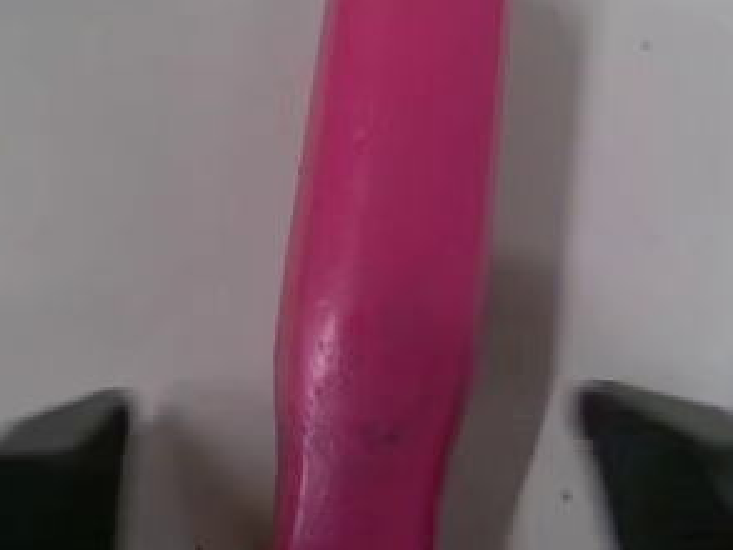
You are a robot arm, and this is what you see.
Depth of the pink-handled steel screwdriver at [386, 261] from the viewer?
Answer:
4 inches
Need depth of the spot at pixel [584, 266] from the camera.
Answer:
4 inches
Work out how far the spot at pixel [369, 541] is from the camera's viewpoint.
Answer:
3 inches
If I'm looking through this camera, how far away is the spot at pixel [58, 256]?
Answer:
4 inches
